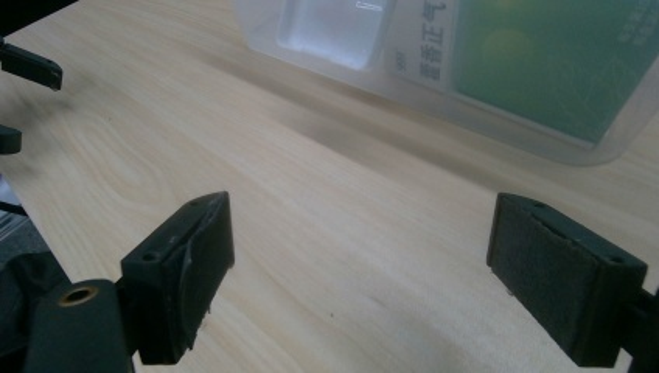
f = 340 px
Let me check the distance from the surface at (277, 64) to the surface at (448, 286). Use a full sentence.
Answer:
A string stretched from the surface at (277, 64) to the surface at (448, 286) would measure 222 mm.
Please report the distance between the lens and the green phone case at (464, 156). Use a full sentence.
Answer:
I don't see any green phone case in this image.
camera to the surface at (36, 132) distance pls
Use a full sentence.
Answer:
The photo places the surface at (36, 132) at a depth of 286 mm.
